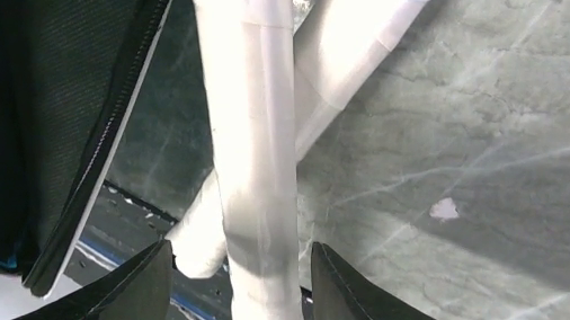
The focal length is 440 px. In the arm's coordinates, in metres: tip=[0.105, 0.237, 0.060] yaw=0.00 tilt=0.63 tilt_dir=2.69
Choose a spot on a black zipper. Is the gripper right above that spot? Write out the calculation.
Black zipper: at (43, 272)
Where the gripper would land: (240, 251)
Gap right in the image ≈ -0.076 m
Gap up in the image ≈ -0.026 m
Image right, in the arm's axes = (cos(yaw), sin(yaw)) = (cos(0.00), sin(0.00)) = (1.000, 0.000)
Image up, in the arm's axes = (-sin(yaw), cos(yaw)) = (0.000, 1.000)
Move = gap right * image right + gap up * image up = -0.076 * (1.000, 0.000) + (-0.026) * (0.000, 1.000) = (-0.076, -0.026) m
Goal = tip + move = (0.105, 0.237) + (-0.076, -0.026) = (0.029, 0.211) m
Length of the move = sqrt((-0.076)^2 + (-0.026)^2) = 0.080 m
Lined up (within 0.02 m)? 0.080 >= 0.02, so no
